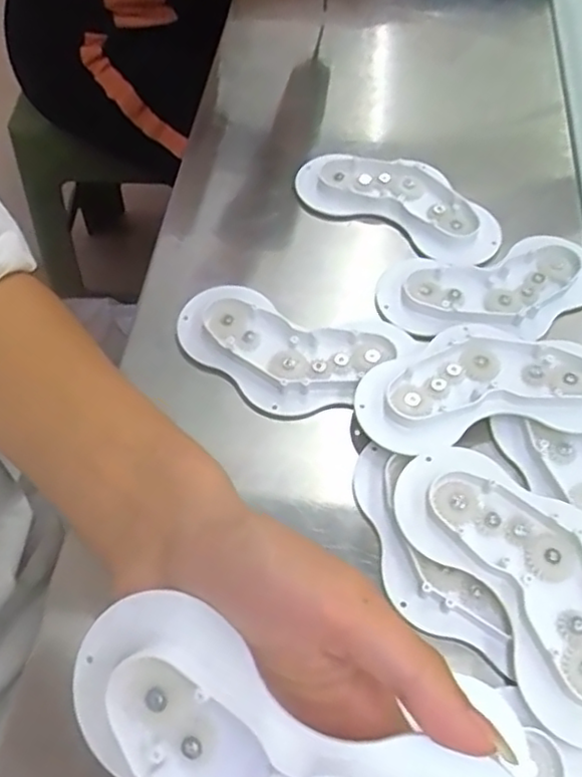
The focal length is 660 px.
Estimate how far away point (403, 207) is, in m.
0.460
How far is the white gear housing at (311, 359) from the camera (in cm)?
40.2
